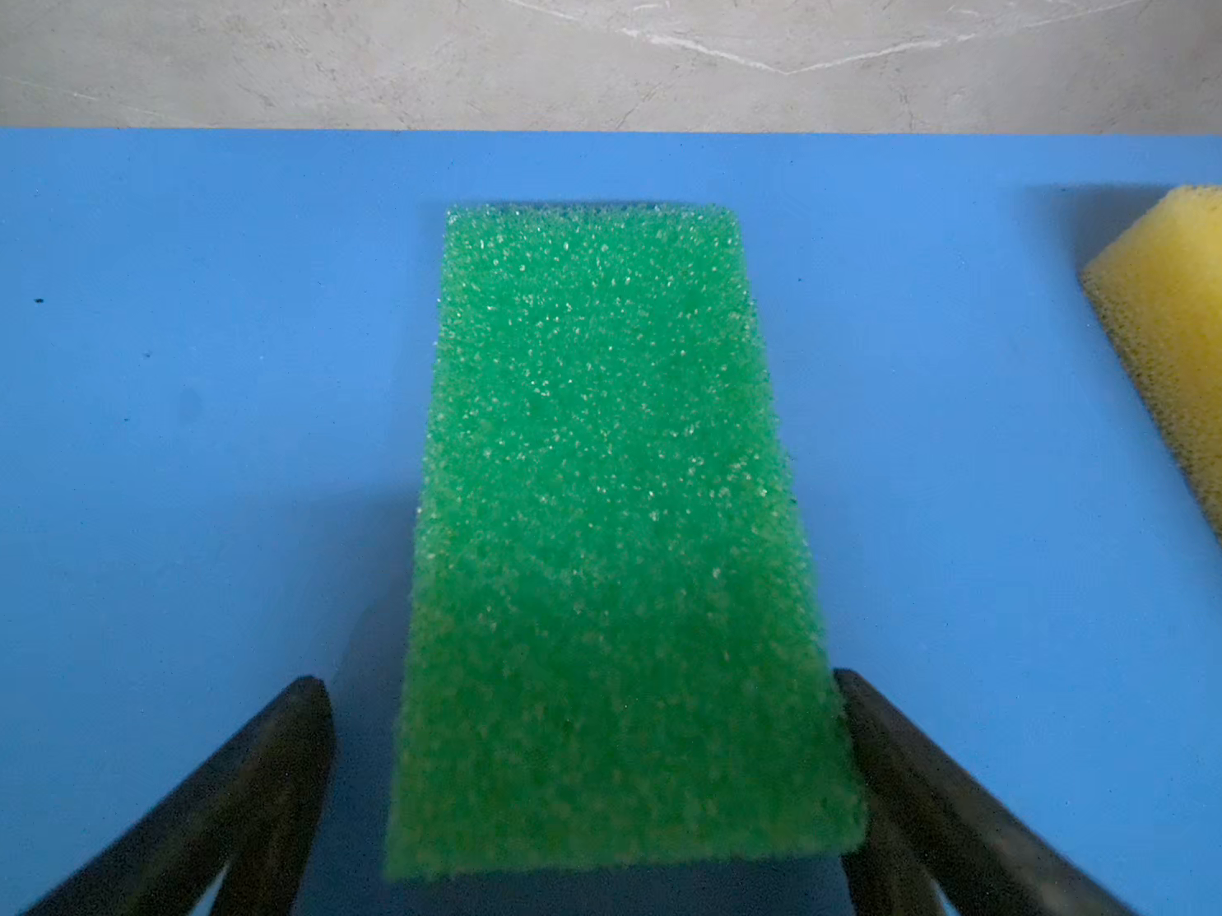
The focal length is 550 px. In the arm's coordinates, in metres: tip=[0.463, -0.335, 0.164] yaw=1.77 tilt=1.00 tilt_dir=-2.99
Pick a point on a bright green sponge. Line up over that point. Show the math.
Bright green sponge: at (604, 526)
Going straight down, the gripper lands at: (573, 713)
Error right in the image ≈ 0.004 m
Error up in the image ≈ 0.026 m
Image right, in the arm's axes = (cos(yaw), sin(yaw)) = (cos(1.77), sin(1.77)) = (-0.198, 0.980)
Image up, in the arm's axes = (-sin(yaw), cos(yaw)) = (-0.980, -0.198)
Move = error right · image right + error up · image up = 0.004 · (-0.198, 0.980) + 0.026 · (-0.980, -0.198) = (-0.026, -0.001) m
Target = tip + move = (0.463, -0.335) + (-0.026, -0.001) = (0.437, -0.336) m
Distance to move = √((-0.026)² + (-0.001)²) = 0.026 m
Lined up before the move (within 0.02 m)? 0.026 ≥ 0.02, so no
